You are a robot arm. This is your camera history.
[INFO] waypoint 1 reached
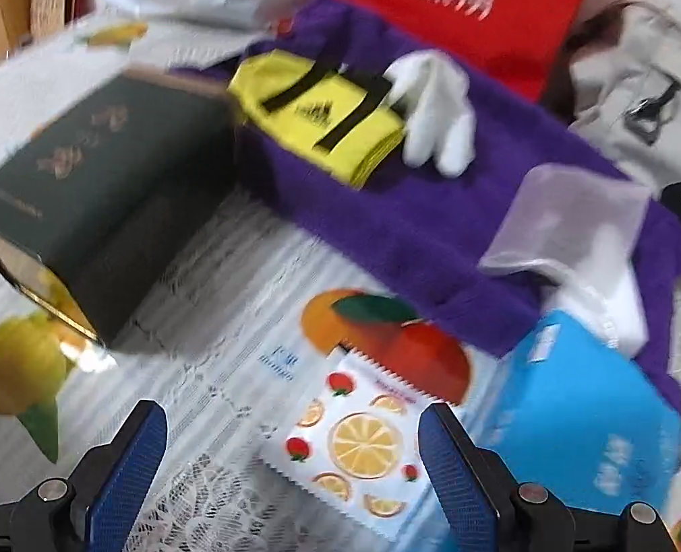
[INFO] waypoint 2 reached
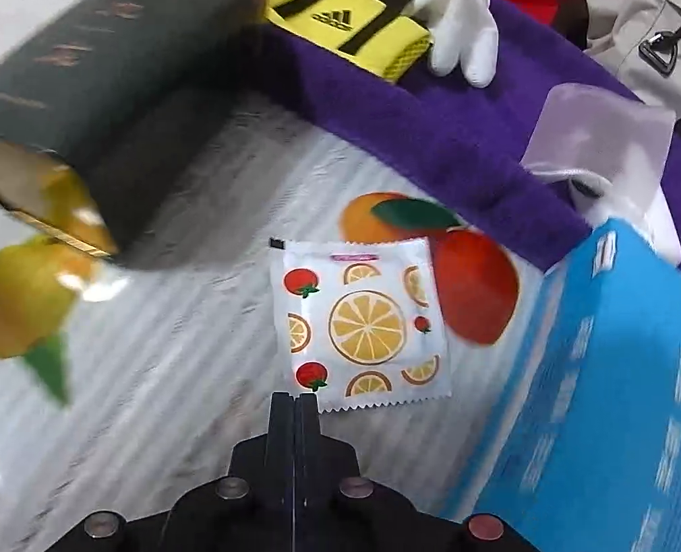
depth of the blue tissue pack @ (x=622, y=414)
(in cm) 9.2
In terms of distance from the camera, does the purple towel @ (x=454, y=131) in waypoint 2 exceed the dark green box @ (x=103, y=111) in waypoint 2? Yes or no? yes
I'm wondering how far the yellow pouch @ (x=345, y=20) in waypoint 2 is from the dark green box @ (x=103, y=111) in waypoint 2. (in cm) 16.2
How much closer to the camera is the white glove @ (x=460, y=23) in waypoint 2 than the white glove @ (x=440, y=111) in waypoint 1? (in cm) 3.2
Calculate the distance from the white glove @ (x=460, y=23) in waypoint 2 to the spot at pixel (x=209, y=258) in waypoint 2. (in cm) 18.7
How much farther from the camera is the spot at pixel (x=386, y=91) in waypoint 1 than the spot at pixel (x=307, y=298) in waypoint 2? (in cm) 8.5
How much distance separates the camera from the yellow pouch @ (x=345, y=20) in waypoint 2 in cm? 20.4
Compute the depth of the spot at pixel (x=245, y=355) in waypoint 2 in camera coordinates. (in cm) 13.7
